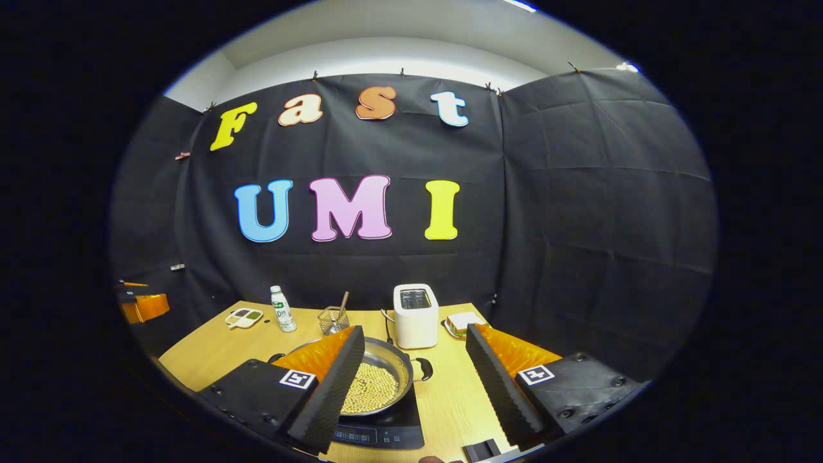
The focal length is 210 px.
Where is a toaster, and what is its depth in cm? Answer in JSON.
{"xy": [415, 316], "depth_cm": 51.2}
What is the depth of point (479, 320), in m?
0.591
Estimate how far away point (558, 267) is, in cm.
74.2
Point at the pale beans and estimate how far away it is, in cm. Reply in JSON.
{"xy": [370, 389], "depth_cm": 31.3}
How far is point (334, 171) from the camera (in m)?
0.850
